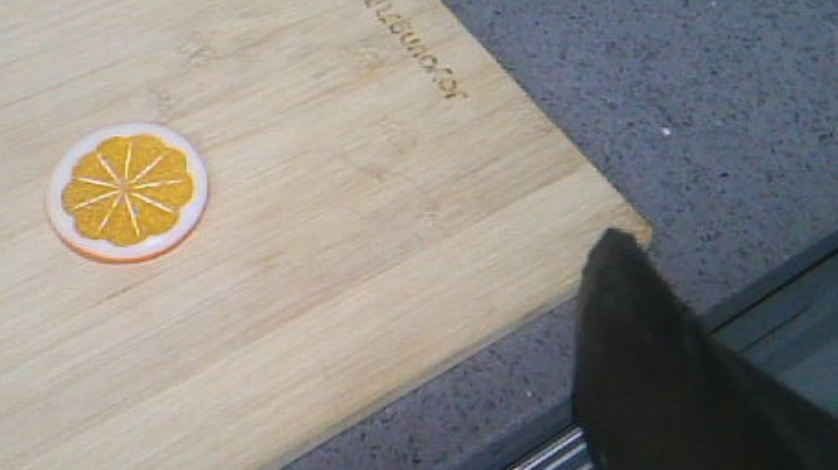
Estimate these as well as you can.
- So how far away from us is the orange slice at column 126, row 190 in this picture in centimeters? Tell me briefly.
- It's roughly 32.4 centimeters from the lens.
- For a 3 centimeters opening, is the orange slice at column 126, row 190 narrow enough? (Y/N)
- N
